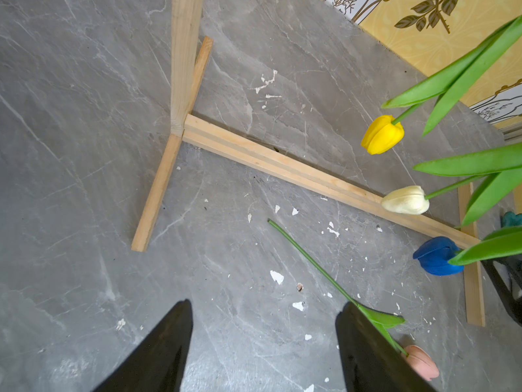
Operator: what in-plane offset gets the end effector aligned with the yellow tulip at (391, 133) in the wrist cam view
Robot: 16.1 cm right, then 2.3 cm up
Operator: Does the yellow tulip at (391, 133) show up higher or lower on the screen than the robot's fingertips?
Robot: higher
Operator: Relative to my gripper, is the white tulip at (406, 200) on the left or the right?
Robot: right
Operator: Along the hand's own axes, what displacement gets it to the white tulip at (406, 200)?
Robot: 18.7 cm right, then 5.0 cm down, then 18.2 cm forward
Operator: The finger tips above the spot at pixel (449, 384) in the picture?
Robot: yes
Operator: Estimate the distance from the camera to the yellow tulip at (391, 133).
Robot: 27.1 cm
